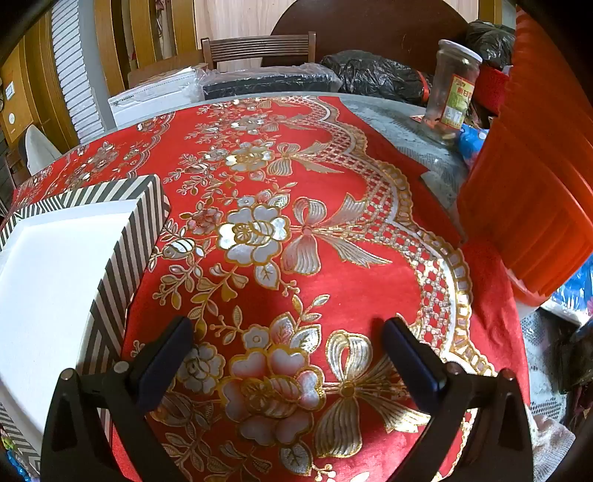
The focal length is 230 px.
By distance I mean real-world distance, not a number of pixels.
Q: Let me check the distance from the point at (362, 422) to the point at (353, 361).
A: Estimated: 33 millimeters.
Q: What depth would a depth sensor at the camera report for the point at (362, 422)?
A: About 83 millimeters.
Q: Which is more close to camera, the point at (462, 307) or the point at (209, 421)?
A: The nearer one is the point at (209, 421).
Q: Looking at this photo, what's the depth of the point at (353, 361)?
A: That's 103 millimeters.
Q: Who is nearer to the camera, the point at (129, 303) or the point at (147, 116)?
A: the point at (129, 303)
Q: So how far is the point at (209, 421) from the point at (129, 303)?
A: They're about 84 millimeters apart.
